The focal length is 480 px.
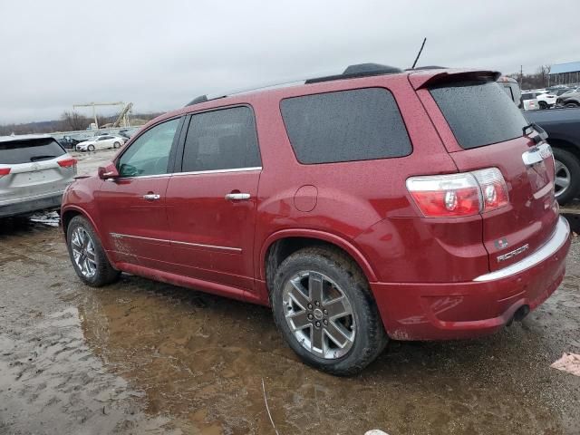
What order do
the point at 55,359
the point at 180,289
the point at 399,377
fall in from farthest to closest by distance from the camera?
the point at 180,289
the point at 55,359
the point at 399,377

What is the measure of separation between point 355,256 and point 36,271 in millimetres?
4805

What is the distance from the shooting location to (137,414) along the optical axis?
9.12ft

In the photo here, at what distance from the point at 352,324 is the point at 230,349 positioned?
1.08 metres

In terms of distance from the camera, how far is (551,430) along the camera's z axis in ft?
7.77

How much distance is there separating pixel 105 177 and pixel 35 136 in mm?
4916

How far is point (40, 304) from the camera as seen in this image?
4746mm

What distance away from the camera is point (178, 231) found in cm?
374

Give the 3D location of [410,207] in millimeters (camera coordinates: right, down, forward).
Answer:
(613, -53, 2434)

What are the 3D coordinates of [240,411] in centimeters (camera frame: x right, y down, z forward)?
(-28, 110, 272)

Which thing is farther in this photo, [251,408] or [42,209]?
[42,209]

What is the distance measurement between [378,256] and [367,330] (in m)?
0.46

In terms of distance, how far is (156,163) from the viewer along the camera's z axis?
400 cm

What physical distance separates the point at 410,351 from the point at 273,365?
93 centimetres

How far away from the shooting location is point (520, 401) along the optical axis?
2613 mm

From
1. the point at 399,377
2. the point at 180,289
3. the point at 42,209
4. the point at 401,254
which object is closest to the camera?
the point at 401,254

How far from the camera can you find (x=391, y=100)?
2.65m

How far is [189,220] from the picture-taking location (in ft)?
11.8

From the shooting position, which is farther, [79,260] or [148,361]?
[79,260]

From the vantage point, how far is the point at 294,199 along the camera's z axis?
2865 millimetres

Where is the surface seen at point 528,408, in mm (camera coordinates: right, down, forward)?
(1264, 1010, 2545)

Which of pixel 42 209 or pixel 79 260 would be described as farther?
pixel 42 209

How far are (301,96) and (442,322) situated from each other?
1.59 m
